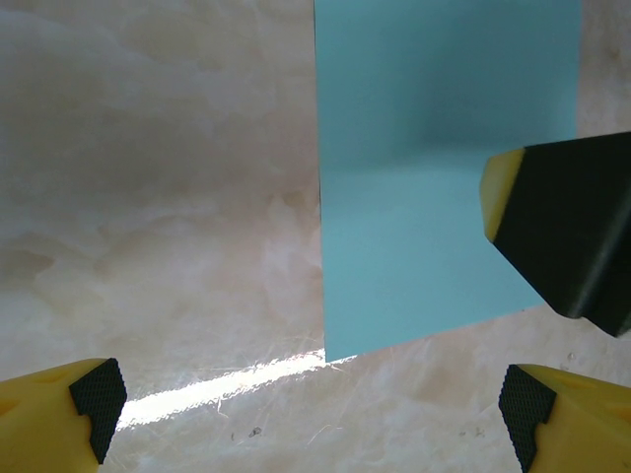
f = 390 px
If you measured straight from the spot at pixel 386,252 to the spot at pixel 417,34 with a ruler, what would you get?
Answer:
10.8 cm.
If you measured straight from the sheet @ 424,217 to the spot at pixel 234,108 with a ruler, what would you get?
Answer:
11.0 cm.
If you measured straight from the spot at pixel 363,410 to the spot at pixel 403,302 with a ruler, what would you get?
Answer:
5.8 cm.
